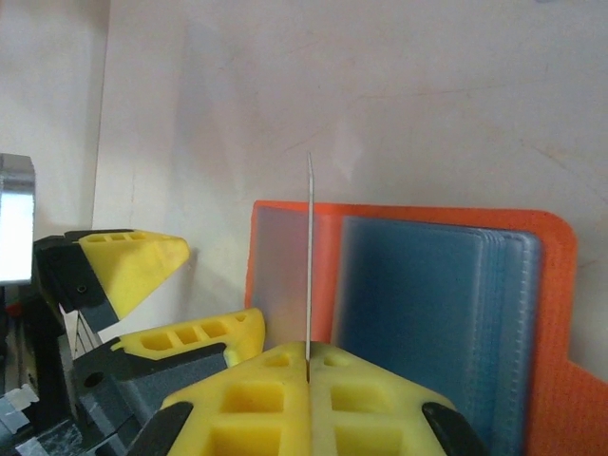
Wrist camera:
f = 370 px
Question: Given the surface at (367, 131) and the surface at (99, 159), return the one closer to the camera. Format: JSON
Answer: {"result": "surface at (367, 131)"}

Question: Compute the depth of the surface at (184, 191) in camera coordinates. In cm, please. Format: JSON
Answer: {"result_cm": 27.7}

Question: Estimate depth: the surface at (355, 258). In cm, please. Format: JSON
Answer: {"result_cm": 12.5}

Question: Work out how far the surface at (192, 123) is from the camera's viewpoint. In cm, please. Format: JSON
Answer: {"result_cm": 27.0}

